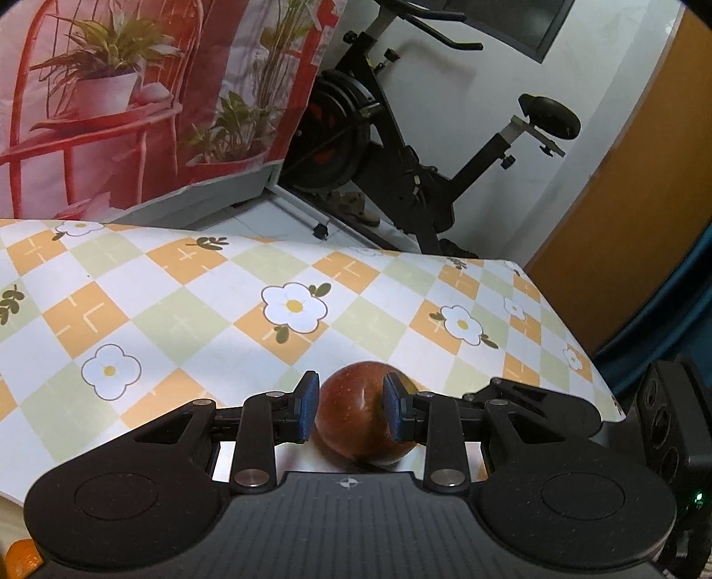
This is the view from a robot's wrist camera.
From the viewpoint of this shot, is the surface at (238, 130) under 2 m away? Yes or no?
yes
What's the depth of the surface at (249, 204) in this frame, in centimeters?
117.5 cm
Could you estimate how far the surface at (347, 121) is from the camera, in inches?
40.4 in
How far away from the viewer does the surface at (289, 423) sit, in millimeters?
99 mm
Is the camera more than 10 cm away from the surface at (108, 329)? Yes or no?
yes
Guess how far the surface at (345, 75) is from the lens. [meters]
0.964 m
